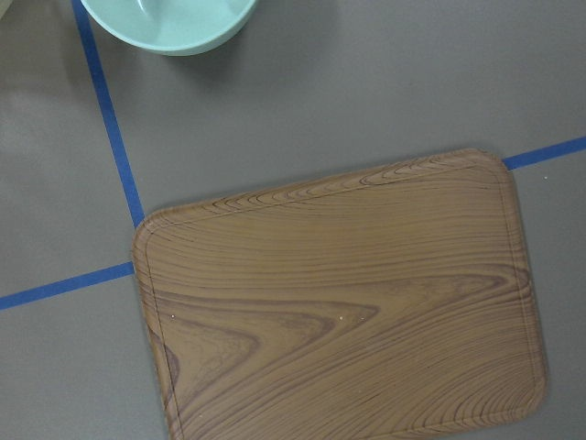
[request] Estimate the camera's range to the spot at (81,134).
[reply] The estimated depth of the spot at (81,134) from the camera is 33.7 cm.
[request] Need depth of the spot at (127,288) from the camera.
[reply] The distance between the lens and the spot at (127,288) is 33.7 cm.
[request] What's the range from the camera to the spot at (351,379)?
[reply] Relative to the camera, the spot at (351,379) sits at a depth of 33.2 cm.
[request] How far does the spot at (16,260) lie from the point of view of this shot?
[reply] The distance from the camera to the spot at (16,260) is 33.7 cm.
[request] i need the depth for the spot at (105,103)
[reply] The distance between the lens and the spot at (105,103) is 33.7 cm.
[request] Is the spot at (475,132) nearer than 81 cm to the camera or not?
[reply] yes
[request] From the camera, how far is the spot at (138,209)?
[reply] From where the picture was taken, the spot at (138,209) is about 33.8 cm away.
